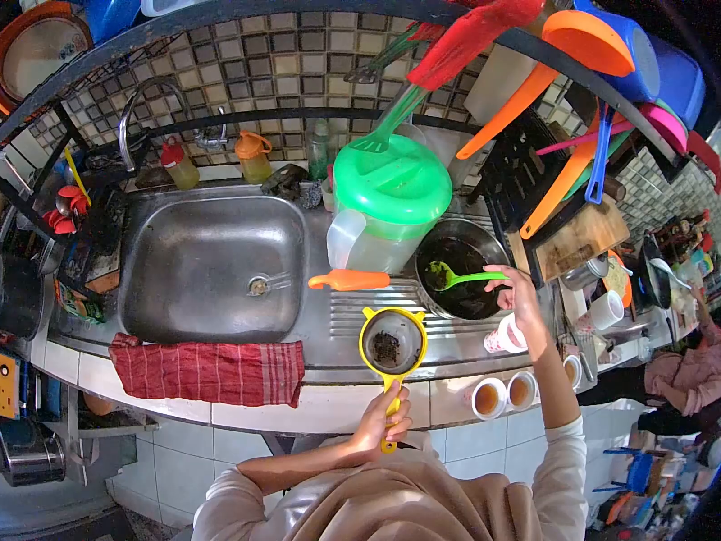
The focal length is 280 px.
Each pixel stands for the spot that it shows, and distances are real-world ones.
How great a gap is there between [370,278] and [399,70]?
0.39m

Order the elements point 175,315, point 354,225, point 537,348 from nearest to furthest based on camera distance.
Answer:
point 354,225, point 537,348, point 175,315

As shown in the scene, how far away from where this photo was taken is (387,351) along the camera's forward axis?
42.4cm

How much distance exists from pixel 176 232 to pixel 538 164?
2.816 ft

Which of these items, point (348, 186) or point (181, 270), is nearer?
point (348, 186)

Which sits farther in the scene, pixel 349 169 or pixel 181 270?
pixel 181 270

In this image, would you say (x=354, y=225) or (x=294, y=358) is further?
(x=294, y=358)

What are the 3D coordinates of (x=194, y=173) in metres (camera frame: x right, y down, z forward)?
(-0.416, -0.252, 0.580)

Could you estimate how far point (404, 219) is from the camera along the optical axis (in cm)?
34.6

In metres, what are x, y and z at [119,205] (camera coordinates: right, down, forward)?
(-0.647, -0.187, 0.524)

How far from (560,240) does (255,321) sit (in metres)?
0.67

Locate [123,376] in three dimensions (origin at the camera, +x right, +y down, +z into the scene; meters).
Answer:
(-0.486, 0.219, 0.384)

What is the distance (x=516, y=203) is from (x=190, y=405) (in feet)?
2.31

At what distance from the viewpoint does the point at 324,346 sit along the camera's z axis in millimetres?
491

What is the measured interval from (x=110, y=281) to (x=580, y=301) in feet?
4.01

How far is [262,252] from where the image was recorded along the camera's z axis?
682mm

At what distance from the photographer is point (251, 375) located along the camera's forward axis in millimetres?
438

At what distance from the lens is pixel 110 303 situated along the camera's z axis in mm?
455

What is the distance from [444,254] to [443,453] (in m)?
1.21

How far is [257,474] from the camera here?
300 millimetres

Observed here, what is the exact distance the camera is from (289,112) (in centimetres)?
50.2

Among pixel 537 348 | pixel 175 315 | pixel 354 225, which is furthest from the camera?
pixel 175 315

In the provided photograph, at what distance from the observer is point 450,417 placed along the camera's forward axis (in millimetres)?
450
